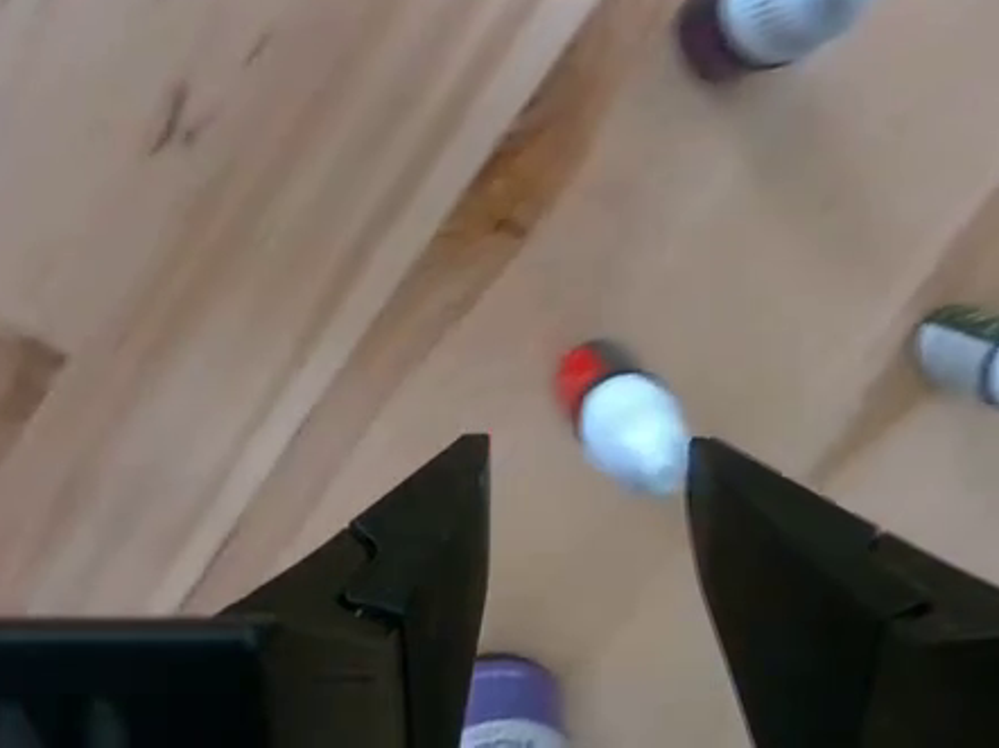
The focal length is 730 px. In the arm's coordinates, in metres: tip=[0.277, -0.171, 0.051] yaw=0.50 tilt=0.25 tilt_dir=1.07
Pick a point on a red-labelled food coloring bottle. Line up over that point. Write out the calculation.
Red-labelled food coloring bottle: pixel (620, 416)
Going straight down, the gripper lands at: (570, 434)
Gap right in the image ≈ 0.006 m
Gap up in the image ≈ 0.005 m
Image right, in the arm's axes = (cos(yaw), sin(yaw)) = (cos(0.50), sin(0.50)) = (0.878, 0.479)
Image up, in the arm's axes = (-sin(yaw), cos(yaw)) = (-0.479, 0.878)
Move = gap right * image right + gap up * image up = 0.006 * (0.878, 0.479) + 0.005 * (-0.479, 0.878) = (0.003, 0.007) m
Target = tip + move = (0.277, -0.171) + (0.003, 0.007) = (0.280, -0.164) m
Distance to move = sqrt(0.003^2 + 0.007^2) = 0.008 m
Lined up before the move (within 0.02 m)? 0.008 < 0.02, so yes
